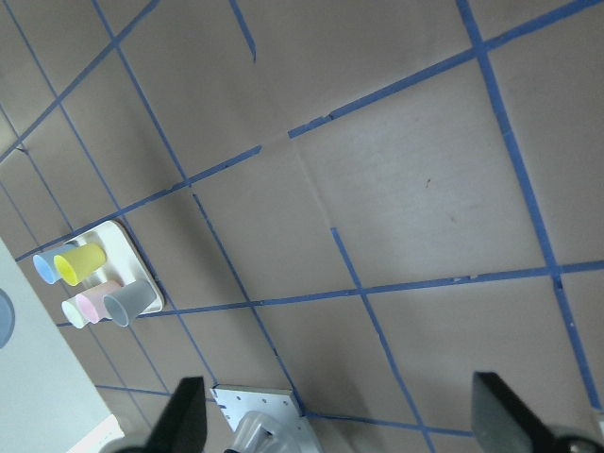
**Could a parallel gripper set to 0.049 m close around the cup located at (125, 304)? Reply YES or NO.**
NO.

**I'm curious how long the cup located at (125, 304) is. Roughly is fine. Tell me briefly.**
0.10 m end to end.

**Quick one: depth of the cup located at (125, 304)? Roughly is fine. Tell me briefly.**
I'd say 0.88 m.

